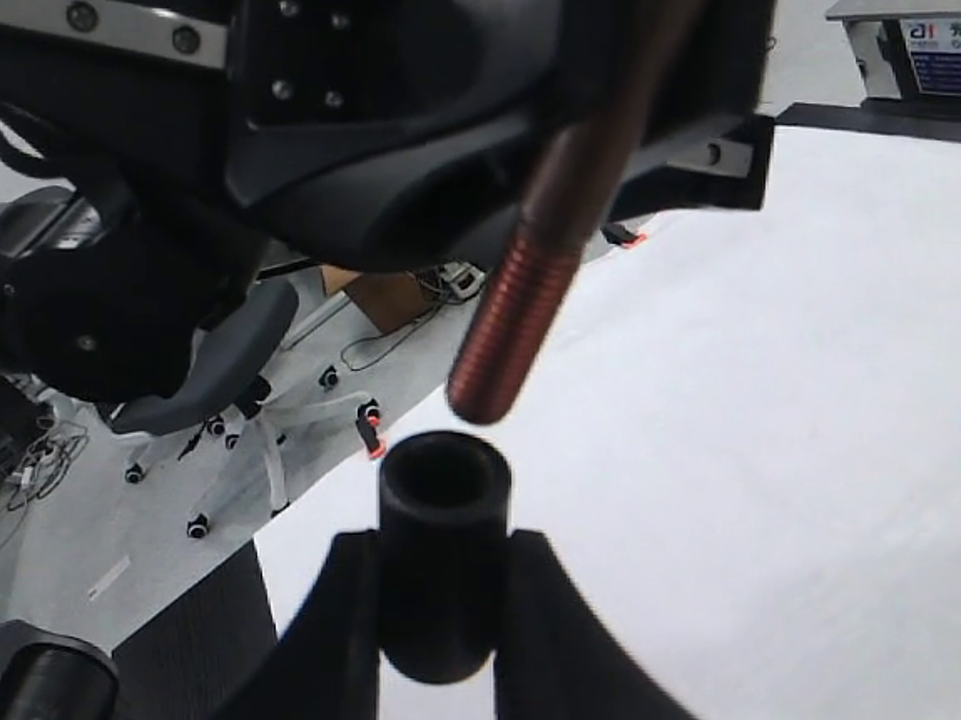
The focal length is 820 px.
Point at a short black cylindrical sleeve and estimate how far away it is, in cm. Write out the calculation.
Pixel: (443, 555)
Edges: (441, 684), (445, 432)
Size in the image = sqrt((445 - 441)^2 + (684 - 432)^2) = 252 px
True size: about 3.3 cm
Depth = focal length * true size / size in the image = 820 * 3.3 / 252 = 10.7 cm
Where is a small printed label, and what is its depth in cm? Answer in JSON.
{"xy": [913, 35], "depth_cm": 67.9}
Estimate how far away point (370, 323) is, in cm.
305.7
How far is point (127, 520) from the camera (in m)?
2.926
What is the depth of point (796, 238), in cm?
62.7
